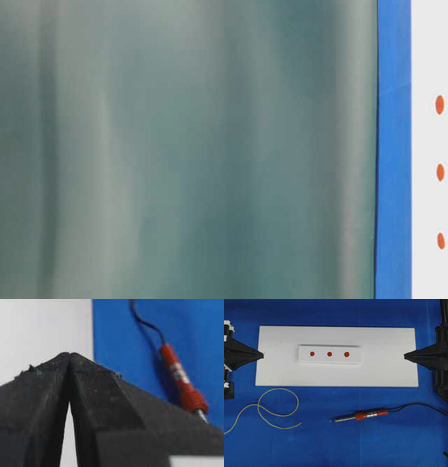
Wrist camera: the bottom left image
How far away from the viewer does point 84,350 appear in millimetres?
547

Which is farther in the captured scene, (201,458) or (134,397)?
(134,397)

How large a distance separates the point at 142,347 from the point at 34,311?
145mm

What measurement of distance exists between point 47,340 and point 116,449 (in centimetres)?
49.1

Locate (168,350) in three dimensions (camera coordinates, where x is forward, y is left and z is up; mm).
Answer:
(538, -61, 35)

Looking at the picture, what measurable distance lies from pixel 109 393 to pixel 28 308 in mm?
521

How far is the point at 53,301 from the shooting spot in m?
0.626

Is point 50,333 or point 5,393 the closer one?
point 5,393

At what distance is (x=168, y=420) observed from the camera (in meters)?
0.088

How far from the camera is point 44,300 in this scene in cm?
62.6

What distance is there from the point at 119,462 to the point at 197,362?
503 mm

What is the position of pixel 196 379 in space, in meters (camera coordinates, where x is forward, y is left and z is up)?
(0.540, -0.090, 0.004)

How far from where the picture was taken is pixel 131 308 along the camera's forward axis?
0.628m

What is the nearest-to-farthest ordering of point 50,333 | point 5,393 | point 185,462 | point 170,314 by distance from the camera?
point 185,462 → point 5,393 → point 50,333 → point 170,314

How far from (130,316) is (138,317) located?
11 millimetres

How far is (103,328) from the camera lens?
59.0 centimetres

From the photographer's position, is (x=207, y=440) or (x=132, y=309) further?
(x=132, y=309)

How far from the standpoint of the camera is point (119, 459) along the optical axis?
7.2cm

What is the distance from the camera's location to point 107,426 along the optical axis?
0.275ft

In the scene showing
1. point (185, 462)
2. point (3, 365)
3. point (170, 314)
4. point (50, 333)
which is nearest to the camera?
point (185, 462)

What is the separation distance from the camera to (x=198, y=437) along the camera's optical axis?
77 millimetres

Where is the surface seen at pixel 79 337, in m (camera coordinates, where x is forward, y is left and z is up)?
(0.566, 0.038, 0.053)
